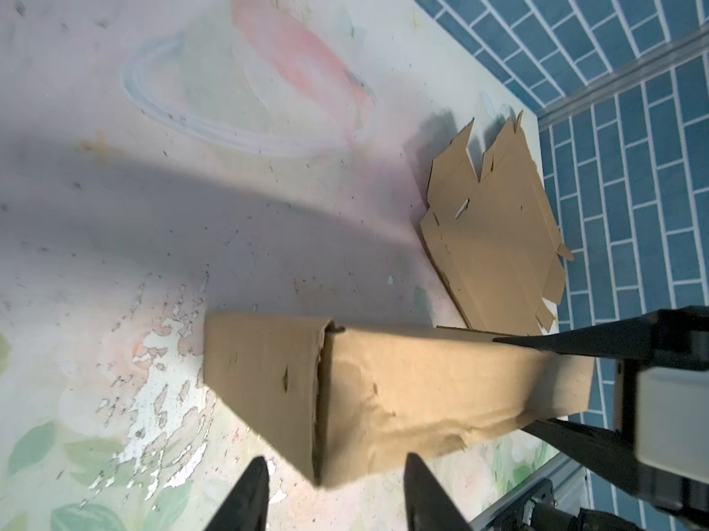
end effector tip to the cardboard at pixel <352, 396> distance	0.8 in
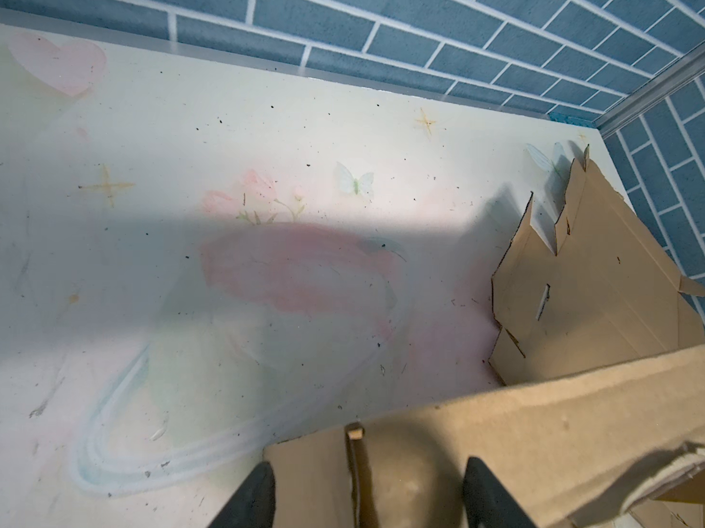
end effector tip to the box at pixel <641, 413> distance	5.4 in
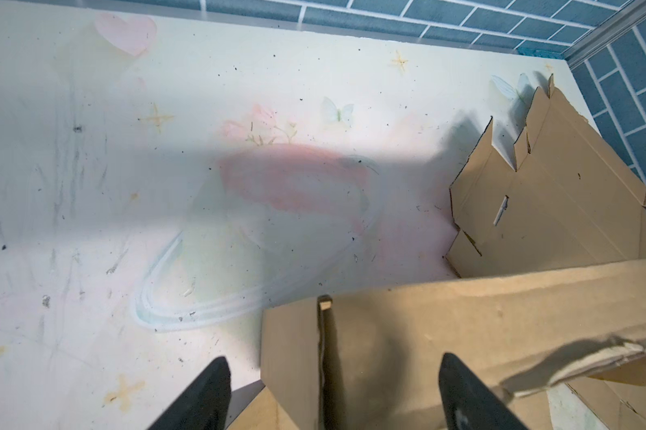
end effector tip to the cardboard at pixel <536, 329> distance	4.6 in
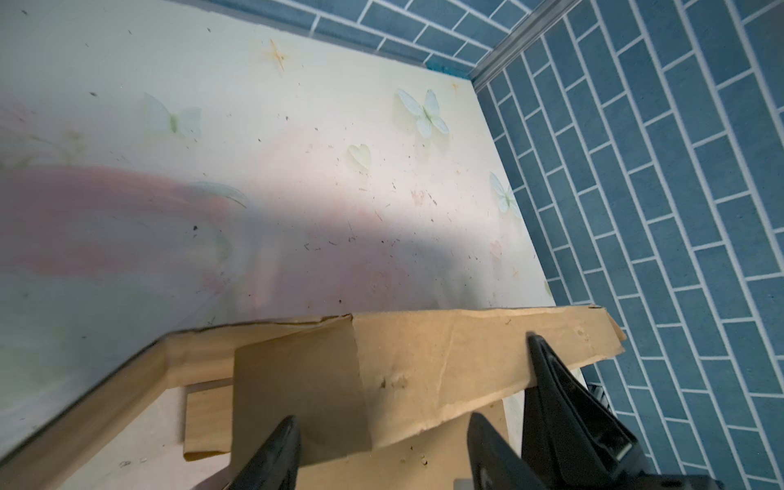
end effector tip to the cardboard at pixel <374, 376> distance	0.9 in
